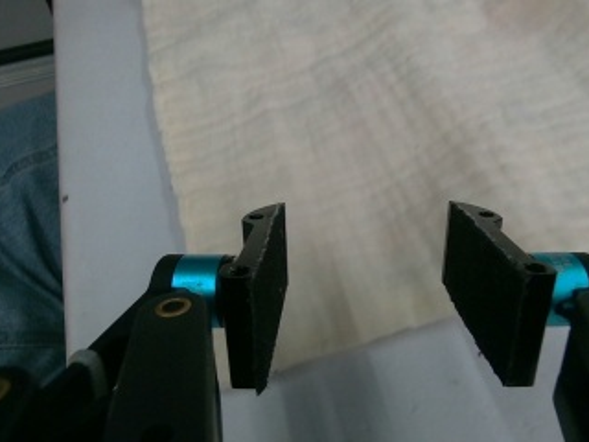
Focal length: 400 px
Q: Which is closer: pixel (271, 139), pixel (56, 271)?
Options: pixel (56, 271) | pixel (271, 139)
A: pixel (271, 139)
Q: In terms of distance to the camera, which is greater: pixel (575, 317) or pixel (162, 221)?
Options: pixel (575, 317) | pixel (162, 221)
A: pixel (162, 221)
Q: 8 centimeters: is pixel (120, 255) farther than that from the camera?
Options: Yes | No
A: Yes
Q: Check which of pixel (365, 23) and pixel (196, 264) is farther from the camera.
Options: pixel (365, 23) | pixel (196, 264)
A: pixel (365, 23)
